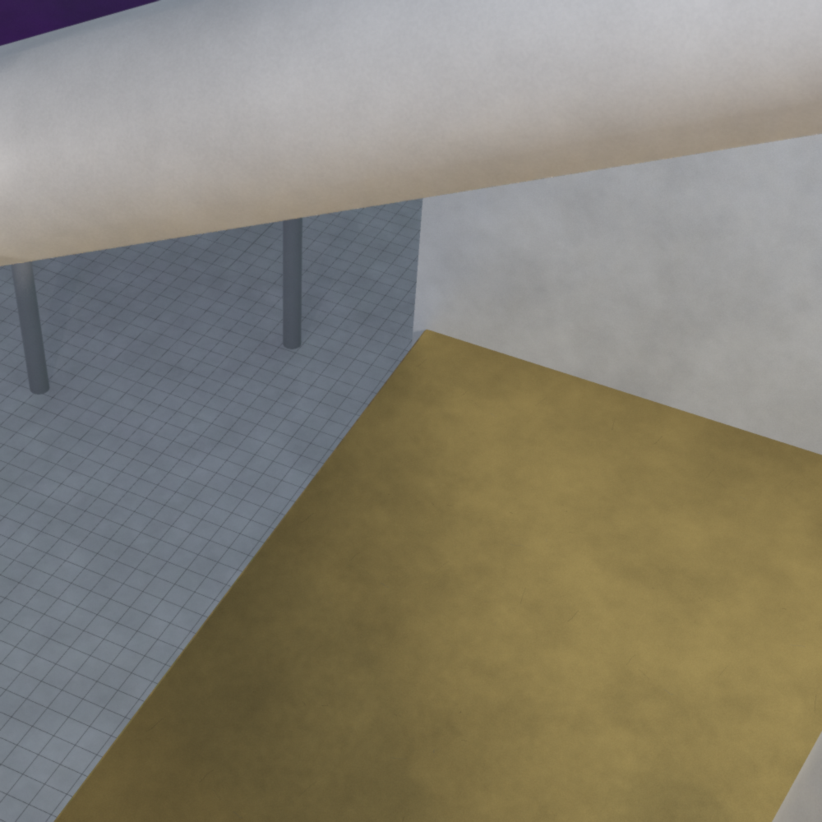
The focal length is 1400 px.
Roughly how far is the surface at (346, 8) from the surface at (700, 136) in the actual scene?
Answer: about 8.5 cm
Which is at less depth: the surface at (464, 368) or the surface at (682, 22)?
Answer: the surface at (682, 22)
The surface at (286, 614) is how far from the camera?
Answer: about 89.3 cm
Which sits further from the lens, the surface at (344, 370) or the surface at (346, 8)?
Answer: the surface at (344, 370)
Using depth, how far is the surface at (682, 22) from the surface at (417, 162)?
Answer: about 7.3 cm
